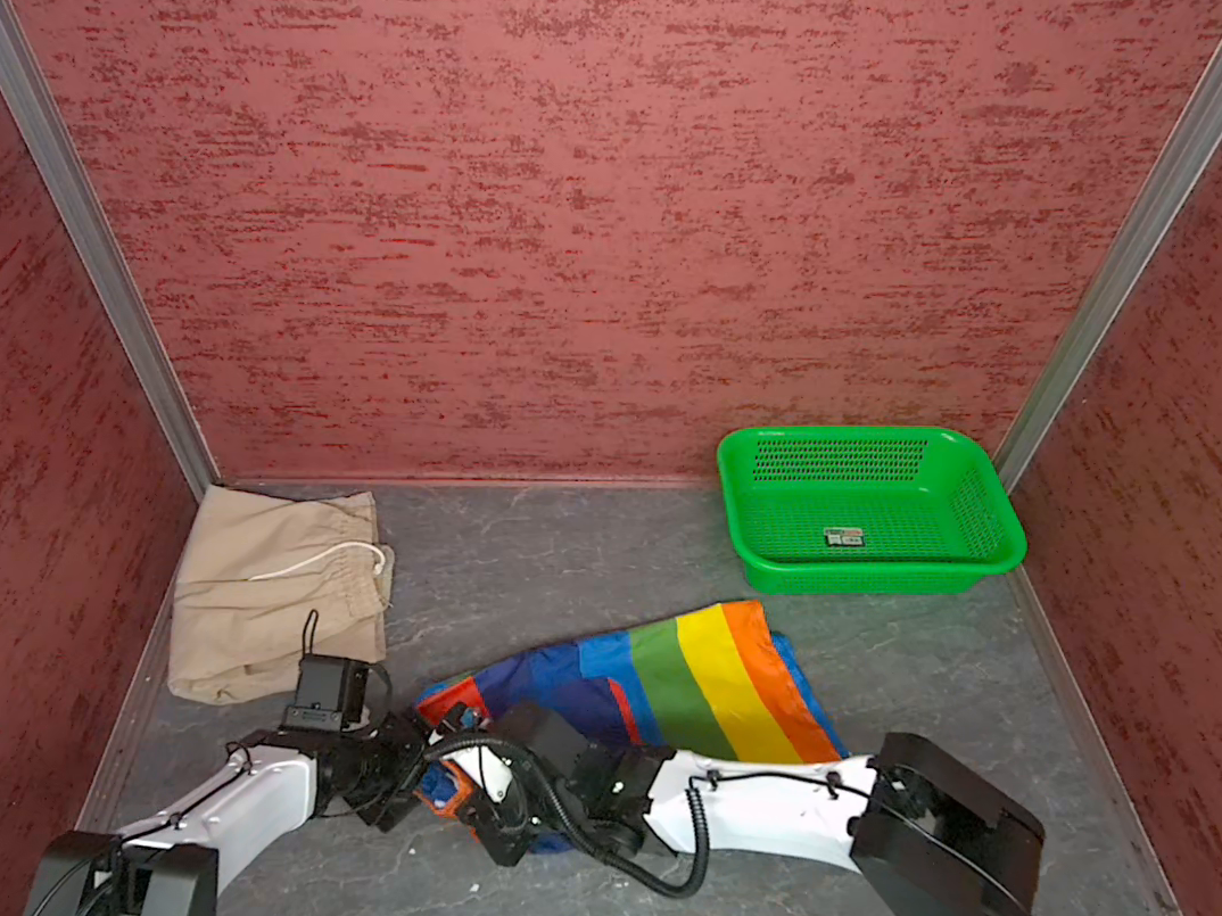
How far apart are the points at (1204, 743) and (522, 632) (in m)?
0.77
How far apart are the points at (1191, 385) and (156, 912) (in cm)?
108.2
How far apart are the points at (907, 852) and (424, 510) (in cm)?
88.1
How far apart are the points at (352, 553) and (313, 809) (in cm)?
50.2
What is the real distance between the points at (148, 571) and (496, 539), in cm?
47.6
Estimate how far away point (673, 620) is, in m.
1.04
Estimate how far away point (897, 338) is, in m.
1.07
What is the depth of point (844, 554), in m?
1.16
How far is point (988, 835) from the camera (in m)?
0.51
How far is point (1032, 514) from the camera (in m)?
1.18
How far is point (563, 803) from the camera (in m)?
0.67
